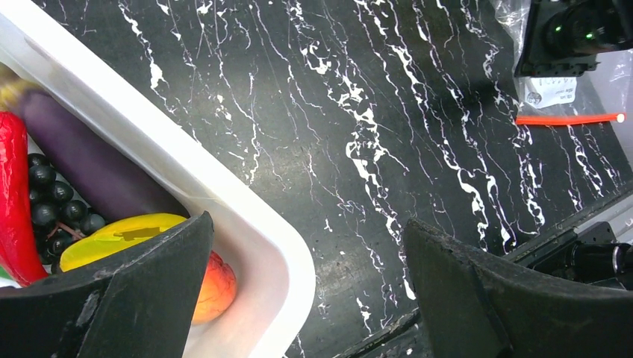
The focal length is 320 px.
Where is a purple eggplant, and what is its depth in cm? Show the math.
Location: (110, 182)
Opposite edges: (76, 189), (112, 147)
Apparent size = √((112 − 76)² + (189 − 147)²) = 55 px
True size ≈ 4.3 cm
Distance from the camera = focal length × true size ÷ apparent size = 320 × 4.3 ÷ 55 = 25.0 cm
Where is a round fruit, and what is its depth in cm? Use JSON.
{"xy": [42, 174], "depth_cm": 24.9}
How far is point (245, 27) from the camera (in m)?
0.376
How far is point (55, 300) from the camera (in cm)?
5.9
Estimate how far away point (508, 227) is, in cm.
45.1
